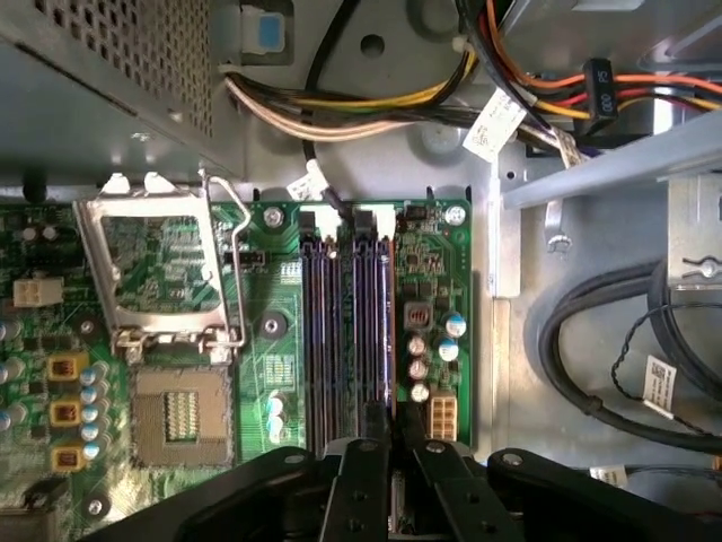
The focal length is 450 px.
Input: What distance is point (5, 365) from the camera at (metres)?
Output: 0.178
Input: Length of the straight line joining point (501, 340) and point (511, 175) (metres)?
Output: 0.070
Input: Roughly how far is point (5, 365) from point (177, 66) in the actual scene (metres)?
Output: 0.145
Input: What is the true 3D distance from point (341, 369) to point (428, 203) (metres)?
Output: 0.074
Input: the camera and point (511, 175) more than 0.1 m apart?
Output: yes
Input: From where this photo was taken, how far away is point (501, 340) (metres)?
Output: 0.194
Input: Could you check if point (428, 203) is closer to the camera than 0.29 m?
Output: yes
